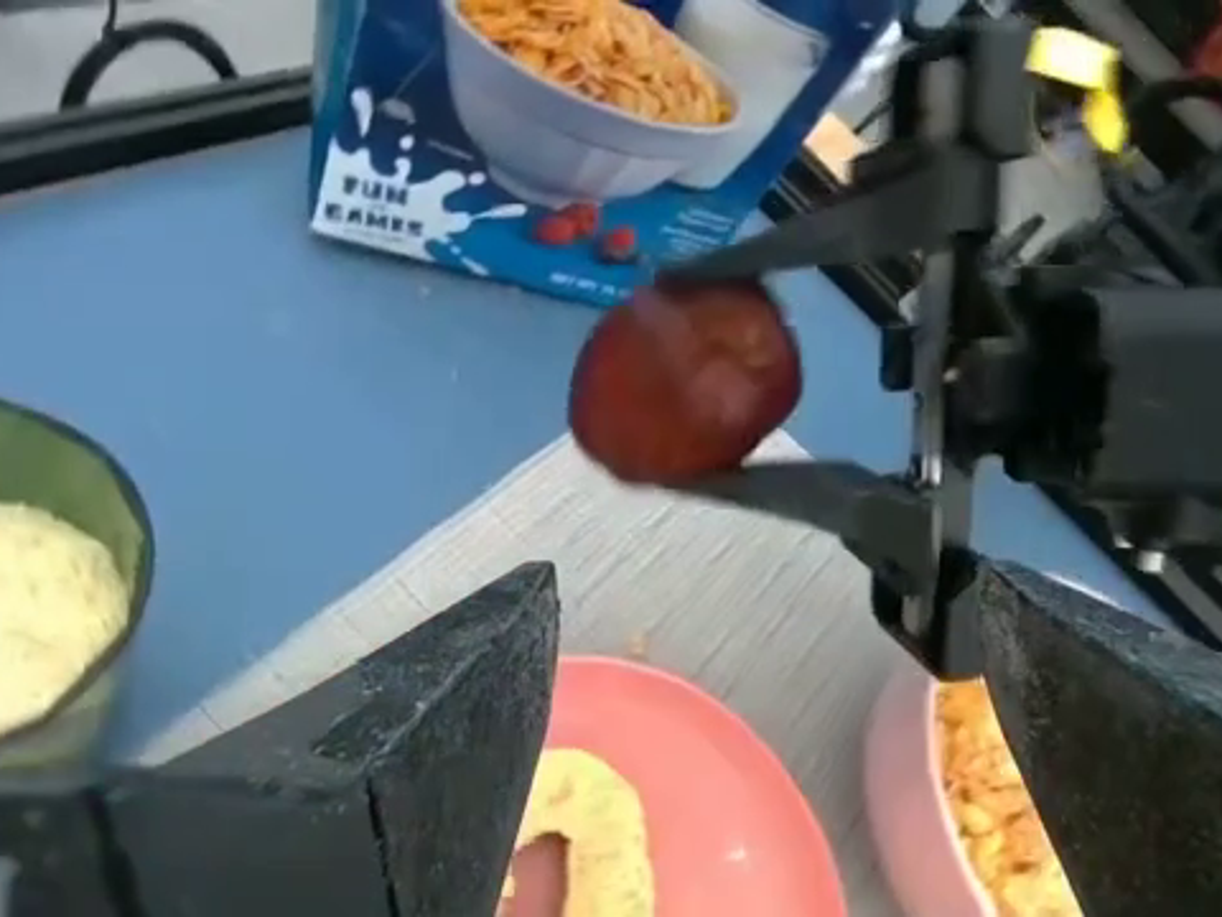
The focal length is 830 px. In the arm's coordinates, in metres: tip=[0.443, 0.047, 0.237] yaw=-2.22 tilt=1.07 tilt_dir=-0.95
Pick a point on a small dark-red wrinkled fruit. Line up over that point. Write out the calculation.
Small dark-red wrinkled fruit: at (686, 380)
Where the gripper would land: (400, 891)
Error right in the picture: about 0.018 m
Error up in the picture: about 0.102 m
Picture right, in the arm's axes = (cos(yaw), sin(yaw)) = (cos(-2.22), sin(-2.22)) = (-0.605, -0.797)
Picture up, in the arm's axes = (-sin(yaw), cos(yaw)) = (0.797, -0.605)
Move = error right * picture right + error up * picture up = 0.018 * (-0.605, -0.797) + 0.102 * (0.797, -0.605) = (0.070, -0.076) m
Target = tip + move = (0.443, 0.047) + (0.070, -0.076) = (0.513, -0.029) m
Distance to move = sqrt(0.070^2 + (-0.076)^2) = 0.103 m
Lined up already (within 0.02 m)? 0.103 >= 0.02, so no
